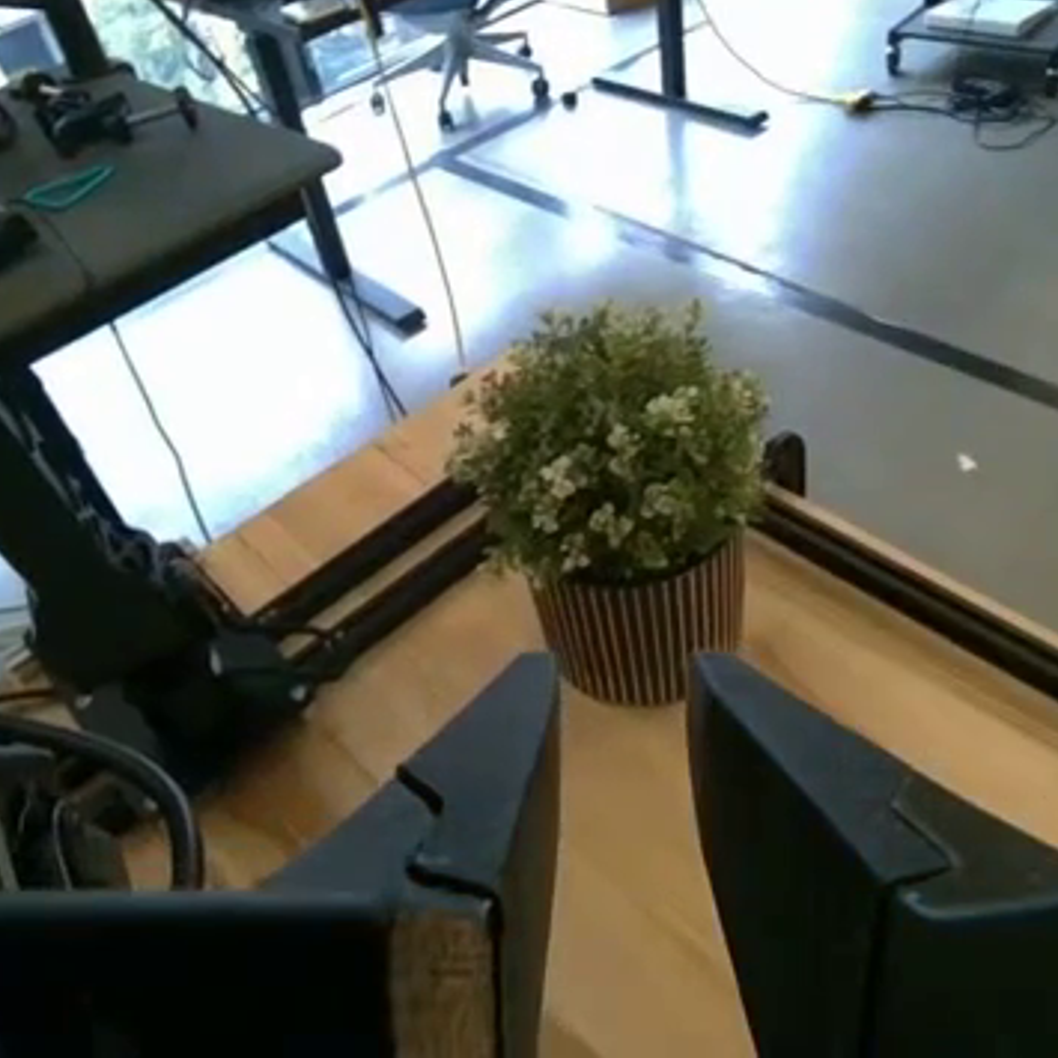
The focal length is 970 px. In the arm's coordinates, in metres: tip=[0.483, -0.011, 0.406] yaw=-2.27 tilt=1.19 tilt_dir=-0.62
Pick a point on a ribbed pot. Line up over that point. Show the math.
Ribbed pot: at (630, 630)
Going straight down, the gripper lands: below the image
Gap right in the image ≈ -0.024 m
Gap up in the image ≈ 0.292 m
Image right, in the arm's axes = (cos(yaw), sin(yaw)) = (cos(-2.27), sin(-2.27)) = (-0.644, -0.765)
Image up, in the arm's axes = (-sin(yaw), cos(yaw)) = (0.765, -0.644)
Move = gap right · image right + gap up · image up = -0.024 · (-0.644, -0.765) + 0.292 · (0.765, -0.644) = (0.239, -0.170) m
Goal = tip + move = (0.483, -0.011) + (0.239, -0.170) = (0.722, -0.181) m
Length of the move = √(0.239² + (-0.170)²) = 0.293 m
Lined up before moving (within 0.02 m)? 0.293 ≥ 0.02, so no
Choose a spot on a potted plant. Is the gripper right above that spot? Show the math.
Potted plant: at (603, 457)
Going straight down, the gripper lands: below the image
Gap right in the image ≈ -0.022 m
Gap up in the image ≈ 0.301 m
Image right, in the arm's axes = (cos(yaw), sin(yaw)) = (cos(-2.27), sin(-2.27)) = (-0.644, -0.765)
Image up, in the arm's axes = (-sin(yaw), cos(yaw)) = (0.765, -0.644)
Move = gap right · image right + gap up · image up = -0.022 · (-0.644, -0.765) + 0.301 · (0.765, -0.644) = (0.244, -0.177) m
Goal = tip + move = (0.483, -0.011) + (0.244, -0.177) = (0.727, -0.188) m
Length of the move = √(0.244² + (-0.177)²) = 0.301 m
Lined up (within 0.02 m)? 0.301 ≥ 0.02, so no
